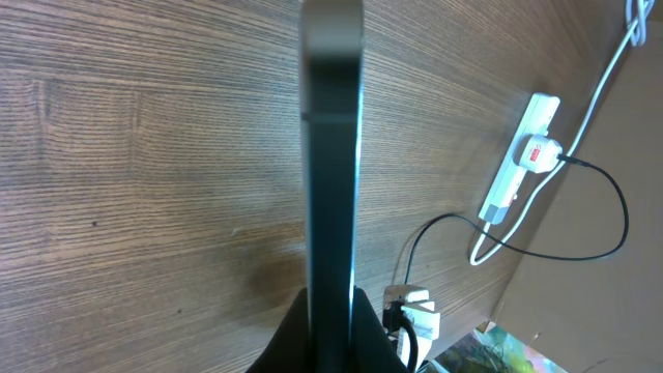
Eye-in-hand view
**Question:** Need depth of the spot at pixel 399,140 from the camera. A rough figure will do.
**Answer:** 32 cm

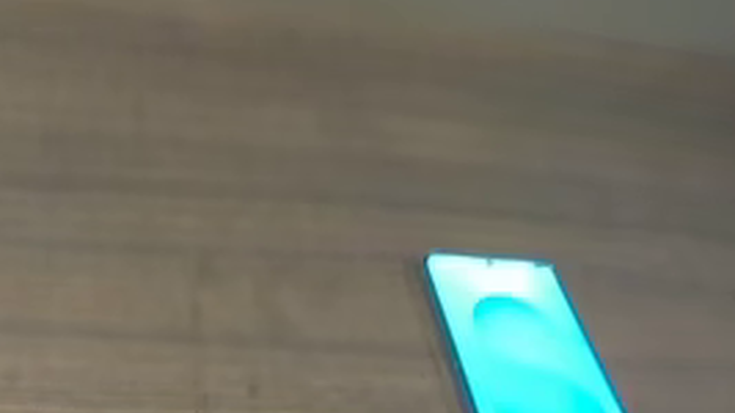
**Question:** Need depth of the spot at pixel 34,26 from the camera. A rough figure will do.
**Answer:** 53 cm

